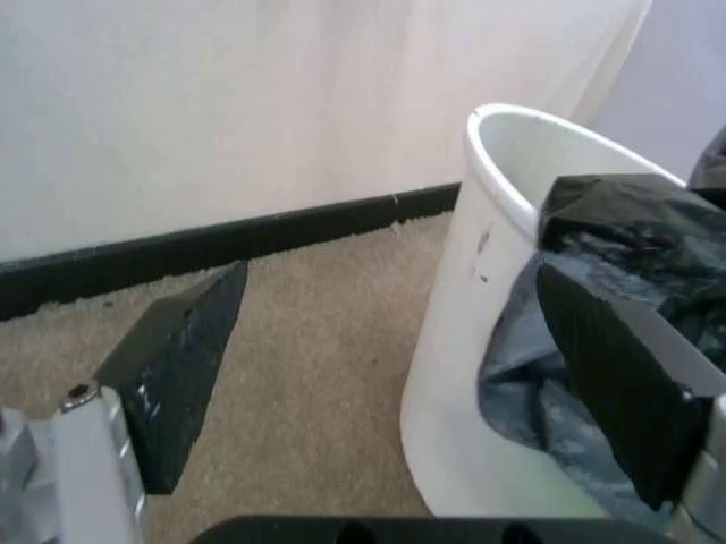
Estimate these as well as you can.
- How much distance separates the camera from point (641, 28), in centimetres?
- 89.6 centimetres
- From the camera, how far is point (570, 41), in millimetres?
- 789 millimetres
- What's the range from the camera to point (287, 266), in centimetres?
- 56.7 centimetres
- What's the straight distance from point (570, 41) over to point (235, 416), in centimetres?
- 86.2 centimetres
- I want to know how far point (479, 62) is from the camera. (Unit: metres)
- 0.656 metres
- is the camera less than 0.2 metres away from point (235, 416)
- no
